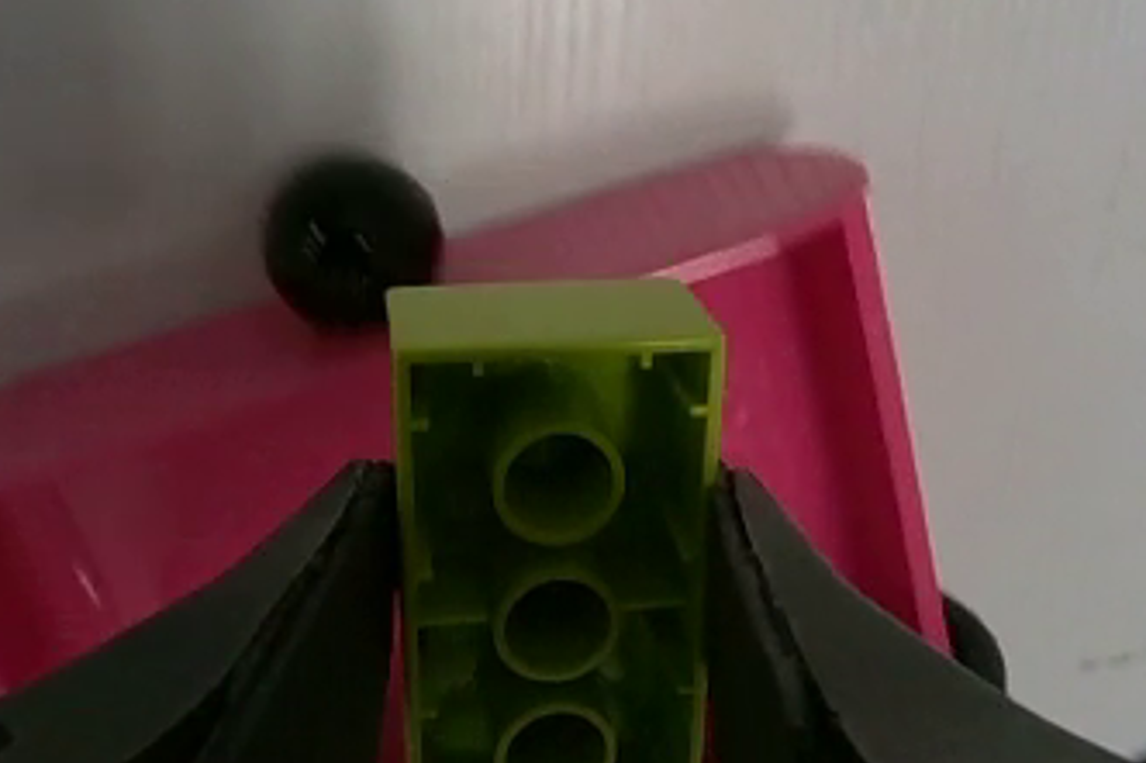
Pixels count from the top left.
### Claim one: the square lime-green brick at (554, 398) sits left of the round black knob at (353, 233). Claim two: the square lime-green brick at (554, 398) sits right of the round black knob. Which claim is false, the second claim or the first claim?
the first claim

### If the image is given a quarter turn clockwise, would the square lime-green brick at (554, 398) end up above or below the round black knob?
below

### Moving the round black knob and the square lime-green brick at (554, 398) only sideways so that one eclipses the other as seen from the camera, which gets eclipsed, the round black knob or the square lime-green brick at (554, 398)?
the round black knob

